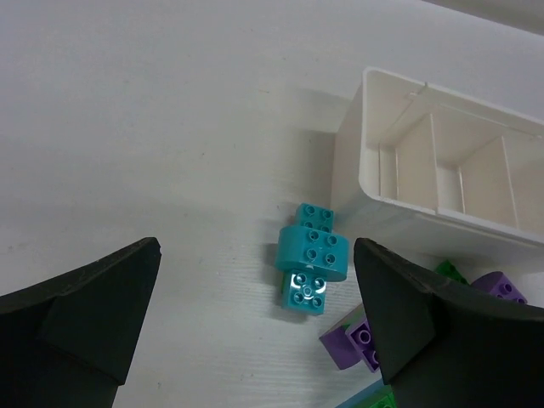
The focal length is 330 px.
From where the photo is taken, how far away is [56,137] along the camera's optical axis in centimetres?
30.3

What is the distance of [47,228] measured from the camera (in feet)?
0.89

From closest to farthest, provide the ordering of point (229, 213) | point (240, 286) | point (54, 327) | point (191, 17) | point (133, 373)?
point (54, 327) < point (133, 373) < point (240, 286) < point (229, 213) < point (191, 17)

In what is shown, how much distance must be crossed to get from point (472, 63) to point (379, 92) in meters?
0.30

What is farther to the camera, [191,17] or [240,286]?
[191,17]

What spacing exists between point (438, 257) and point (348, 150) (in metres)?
0.15

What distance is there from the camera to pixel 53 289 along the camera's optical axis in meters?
0.09

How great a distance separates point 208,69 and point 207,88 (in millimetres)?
29

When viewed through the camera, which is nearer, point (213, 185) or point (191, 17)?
point (213, 185)

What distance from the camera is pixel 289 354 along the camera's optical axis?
277mm

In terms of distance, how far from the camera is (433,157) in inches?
12.45

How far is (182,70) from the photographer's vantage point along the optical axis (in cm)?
37.0

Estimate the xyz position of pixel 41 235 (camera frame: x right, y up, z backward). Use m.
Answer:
(-0.189, -0.022, -0.267)

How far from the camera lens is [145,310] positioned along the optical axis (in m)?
0.13

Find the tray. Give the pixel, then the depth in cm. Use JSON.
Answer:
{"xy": [353, 162], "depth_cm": 28.2}

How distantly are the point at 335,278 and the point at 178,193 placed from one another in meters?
0.16

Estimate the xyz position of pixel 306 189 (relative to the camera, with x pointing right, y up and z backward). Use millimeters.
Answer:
(34, 20, -347)

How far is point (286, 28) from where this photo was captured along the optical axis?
44.1 centimetres
